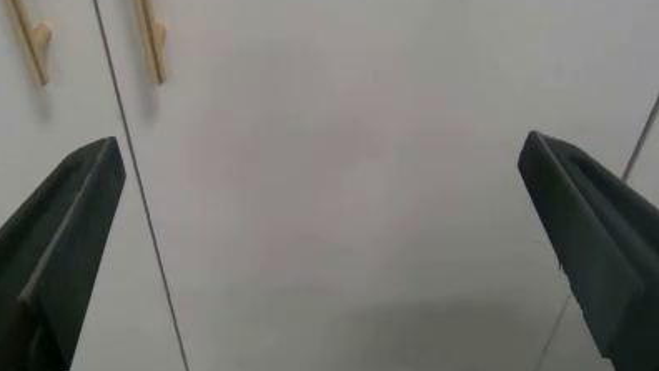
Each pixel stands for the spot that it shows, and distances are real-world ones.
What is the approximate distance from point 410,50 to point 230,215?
7.97 inches

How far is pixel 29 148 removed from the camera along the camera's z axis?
396mm

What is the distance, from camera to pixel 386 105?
393 millimetres

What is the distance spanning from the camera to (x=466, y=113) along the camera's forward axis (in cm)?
40.2

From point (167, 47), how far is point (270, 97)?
7.9cm

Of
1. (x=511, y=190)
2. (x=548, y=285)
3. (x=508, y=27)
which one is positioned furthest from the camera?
(x=548, y=285)

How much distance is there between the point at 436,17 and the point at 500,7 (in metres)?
0.040

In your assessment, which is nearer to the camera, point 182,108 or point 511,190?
point 182,108

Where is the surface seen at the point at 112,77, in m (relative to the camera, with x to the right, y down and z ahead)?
(-0.152, -0.076, 0.361)

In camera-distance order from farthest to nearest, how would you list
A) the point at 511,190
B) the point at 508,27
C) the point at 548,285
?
1. the point at 548,285
2. the point at 511,190
3. the point at 508,27

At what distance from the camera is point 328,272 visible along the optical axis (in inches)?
20.15

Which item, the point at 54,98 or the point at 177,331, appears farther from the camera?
the point at 177,331

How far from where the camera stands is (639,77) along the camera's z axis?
393 millimetres

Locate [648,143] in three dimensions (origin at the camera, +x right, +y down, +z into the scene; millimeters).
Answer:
(244, -32, 431)

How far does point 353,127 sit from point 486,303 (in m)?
0.262

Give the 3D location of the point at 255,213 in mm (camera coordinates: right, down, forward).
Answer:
(-64, 24, 456)

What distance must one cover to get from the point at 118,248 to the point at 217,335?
15.7cm

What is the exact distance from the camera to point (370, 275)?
51.7cm

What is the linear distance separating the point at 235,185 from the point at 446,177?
17.1 centimetres

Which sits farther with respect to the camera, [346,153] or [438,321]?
[438,321]

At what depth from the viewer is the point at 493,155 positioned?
0.430 m

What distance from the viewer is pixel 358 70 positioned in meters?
0.373

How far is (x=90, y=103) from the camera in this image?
1.227ft
